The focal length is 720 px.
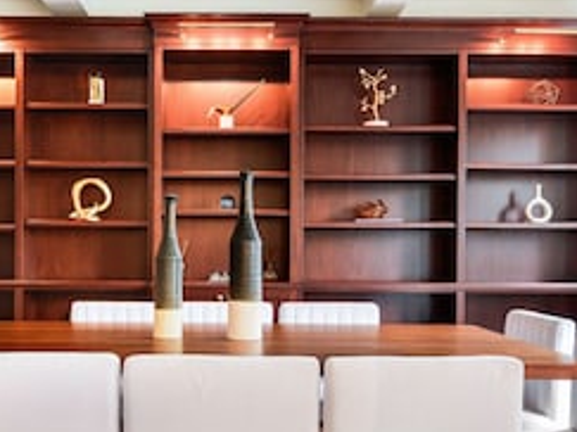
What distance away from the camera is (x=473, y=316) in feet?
15.6

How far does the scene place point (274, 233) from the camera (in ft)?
14.9

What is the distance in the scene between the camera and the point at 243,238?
2.24 meters

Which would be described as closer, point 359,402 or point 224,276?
point 359,402

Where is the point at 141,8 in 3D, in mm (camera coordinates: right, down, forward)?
(-961, -1335, 4596)

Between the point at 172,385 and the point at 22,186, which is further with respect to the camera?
the point at 22,186

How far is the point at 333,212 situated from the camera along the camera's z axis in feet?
15.4

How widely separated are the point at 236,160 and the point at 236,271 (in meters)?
2.40

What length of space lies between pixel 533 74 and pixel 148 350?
3718mm

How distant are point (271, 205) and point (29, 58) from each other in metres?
1.80

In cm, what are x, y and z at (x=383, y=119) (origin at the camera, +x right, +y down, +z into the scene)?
(60, -62, 477)

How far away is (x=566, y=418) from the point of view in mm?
2646

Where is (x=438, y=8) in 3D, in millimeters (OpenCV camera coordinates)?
(952, -1347, 4829)

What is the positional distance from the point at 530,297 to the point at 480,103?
130cm

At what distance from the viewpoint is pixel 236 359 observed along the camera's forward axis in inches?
66.1

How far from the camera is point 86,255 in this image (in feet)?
14.8

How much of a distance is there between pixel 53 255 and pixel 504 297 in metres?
2.94

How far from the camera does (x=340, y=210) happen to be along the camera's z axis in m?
4.70

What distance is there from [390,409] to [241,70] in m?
3.26

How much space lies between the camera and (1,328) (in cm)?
252

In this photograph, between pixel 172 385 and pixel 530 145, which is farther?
pixel 530 145
